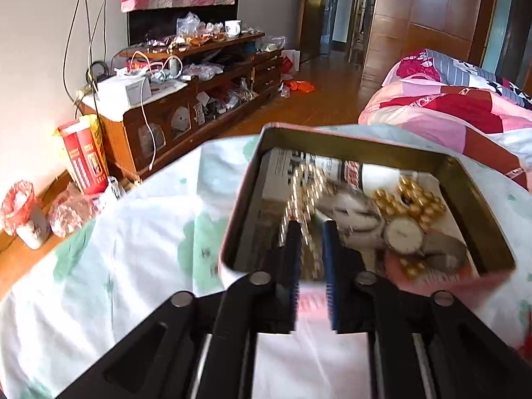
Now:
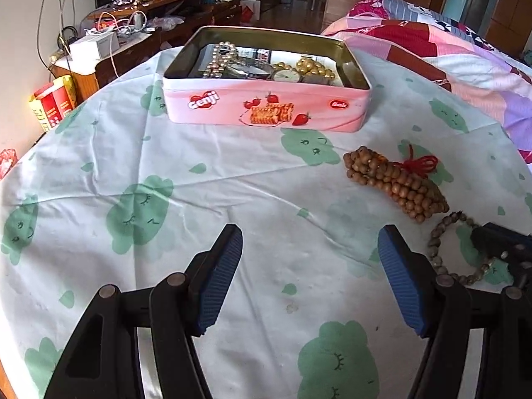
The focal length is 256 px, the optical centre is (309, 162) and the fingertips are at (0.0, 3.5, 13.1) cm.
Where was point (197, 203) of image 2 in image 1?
out of view
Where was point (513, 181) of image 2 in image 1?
out of view
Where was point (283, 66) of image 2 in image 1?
[387, 201]
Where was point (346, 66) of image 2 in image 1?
[454, 191]
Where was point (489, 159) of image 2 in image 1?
out of view
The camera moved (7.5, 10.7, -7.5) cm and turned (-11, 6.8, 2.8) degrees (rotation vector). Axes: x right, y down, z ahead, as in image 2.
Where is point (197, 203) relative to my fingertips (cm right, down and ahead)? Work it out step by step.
In image 1: out of view, so can't triangulate
Depth by eye: about 16.3 cm
Right of the camera: about -7.7 cm
Down from the camera: about 2.9 cm
From the fingertips = (right, down, depth) - fingertips = (-7.7, 2.9, 16.3) - (0.0, 3.5, 13.1) = (-7.7, -0.6, 3.2) cm
Between the fingers? no
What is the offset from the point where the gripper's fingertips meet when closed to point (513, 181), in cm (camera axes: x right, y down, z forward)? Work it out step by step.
In image 1: out of view, so can't triangulate
Depth by eye: about 22.7 cm
Right of the camera: about 23.8 cm
Down from the camera: about 2.2 cm
From the fingertips = (right, down, depth) - fingertips = (23.8, 2.2, 22.7) - (0.0, 3.5, 13.1) = (23.8, -1.3, 9.6) cm
Between the fingers? no
